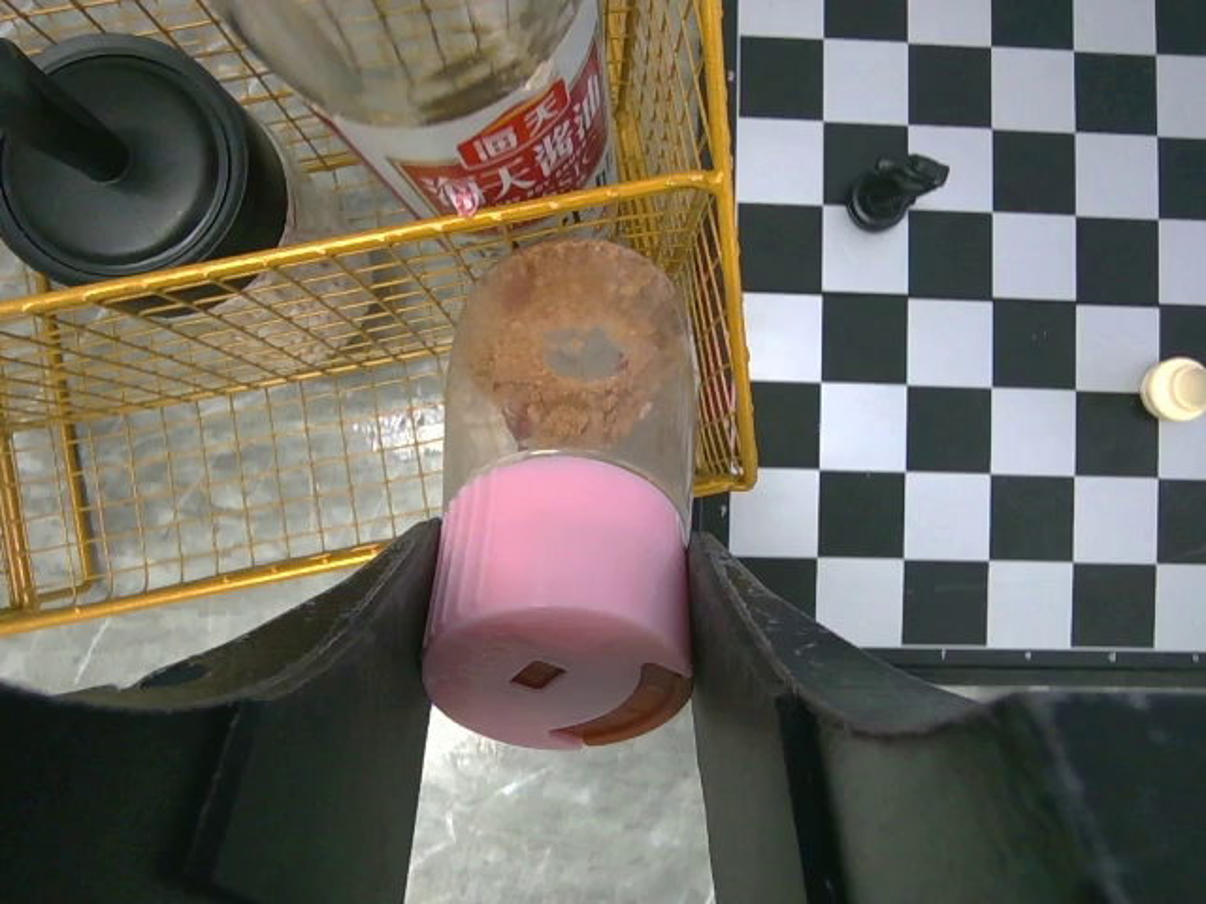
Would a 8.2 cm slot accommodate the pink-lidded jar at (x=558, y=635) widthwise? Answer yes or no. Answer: Yes
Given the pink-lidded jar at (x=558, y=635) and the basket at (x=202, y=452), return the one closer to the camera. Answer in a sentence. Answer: Comparing the pink-lidded jar at (x=558, y=635) and the basket at (x=202, y=452), the smaller distance from the camera belongs to the pink-lidded jar.
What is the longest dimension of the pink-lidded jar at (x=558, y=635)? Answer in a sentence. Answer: The object referred to as the pink-lidded jar at (x=558, y=635) is roughly 104 mm long.
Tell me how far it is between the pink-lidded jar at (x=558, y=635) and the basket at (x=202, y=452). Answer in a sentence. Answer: The estimated distance from the basket at (x=202, y=452) to the pink-lidded jar at (x=558, y=635) is 254 mm.
